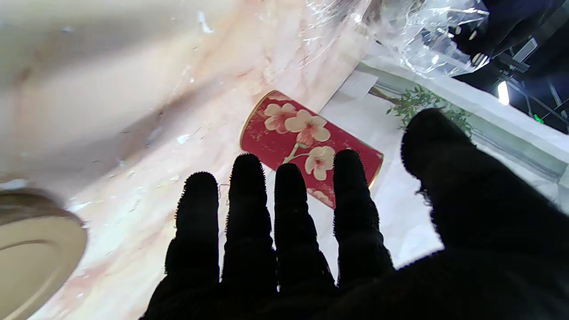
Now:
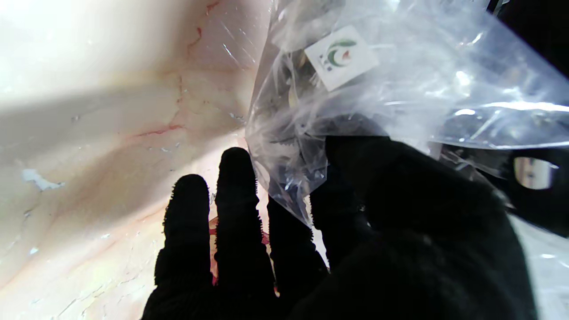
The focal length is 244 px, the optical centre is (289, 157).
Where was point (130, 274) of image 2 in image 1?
[223, 122]
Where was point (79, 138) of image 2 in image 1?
out of view
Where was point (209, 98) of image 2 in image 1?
out of view
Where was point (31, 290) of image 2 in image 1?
[186, 113]
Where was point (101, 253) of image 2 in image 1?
[216, 99]
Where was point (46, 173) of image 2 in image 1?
[209, 22]
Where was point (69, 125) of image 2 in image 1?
out of view
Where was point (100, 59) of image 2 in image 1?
out of view
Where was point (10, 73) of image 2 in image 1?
out of view
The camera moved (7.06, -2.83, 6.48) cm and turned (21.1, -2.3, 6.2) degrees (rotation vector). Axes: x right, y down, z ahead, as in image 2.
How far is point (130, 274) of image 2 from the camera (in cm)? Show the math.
Match in image 1: (223, 122)
Lens distortion: small
Corrected for the turn = (223, 122) rotated by (-21.1, 2.3, -6.2) degrees = (234, 220)
Shift in x = 234 - 130 = 104 px
Pixels from centre = 234 - 289 = -55 px
Depth = (focal length · move right - pixels from centre · move ahead) / shift = (244 · 7.06 - (-55) · 6.48) / 104 = (1722.64 - (-356.4)) / 104 = 2079.04 / 104 = 20.0 cm
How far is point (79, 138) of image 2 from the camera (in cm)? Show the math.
Match in image 1: out of view, so can't triangulate
Depth by eye ≈ 13.0 cm
